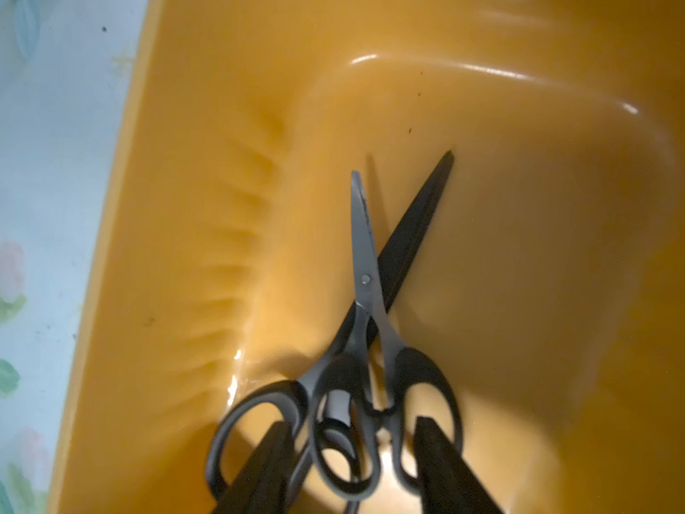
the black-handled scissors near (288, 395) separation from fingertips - 3.4 cm
